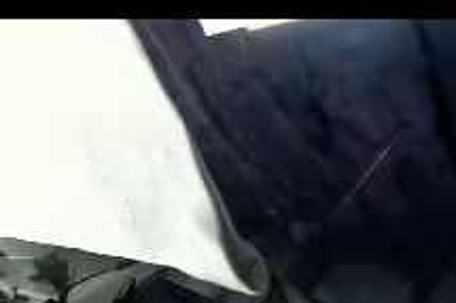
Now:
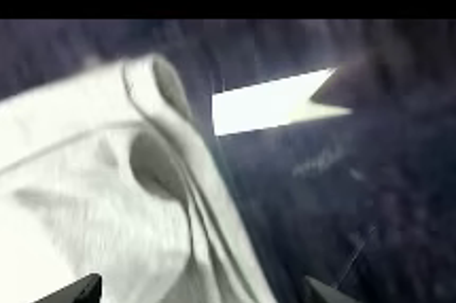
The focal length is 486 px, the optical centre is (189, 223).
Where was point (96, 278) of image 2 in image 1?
on the gripper
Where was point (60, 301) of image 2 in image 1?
on the gripper
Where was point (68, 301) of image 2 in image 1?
on the gripper
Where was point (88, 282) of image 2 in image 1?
on the gripper
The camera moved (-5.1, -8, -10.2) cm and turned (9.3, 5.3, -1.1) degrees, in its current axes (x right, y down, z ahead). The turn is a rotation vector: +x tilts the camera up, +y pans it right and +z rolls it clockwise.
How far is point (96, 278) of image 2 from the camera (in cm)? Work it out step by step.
Same point in image 1: it moves with the camera, so can't triangulate
Estimated depth ≈ 16.0 cm
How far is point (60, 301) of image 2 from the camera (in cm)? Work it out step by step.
Same point in image 1: it moves with the camera, so can't triangulate
Estimated depth ≈ 13.6 cm
